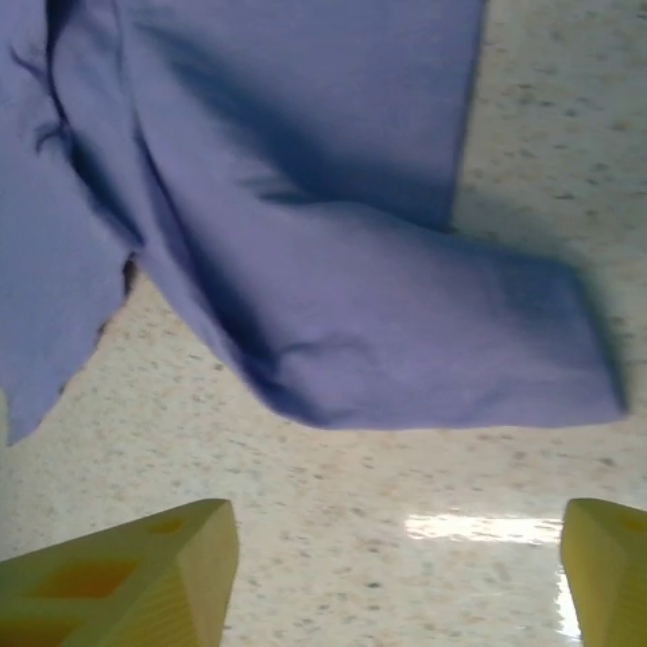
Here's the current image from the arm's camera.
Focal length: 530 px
- end effector lateral offset to the fabric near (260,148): 0.05 m to the left
- the fabric vertical misalignment, end effector frame: 0.05 m up
- tool tip to the fabric along axis: 0.13 m
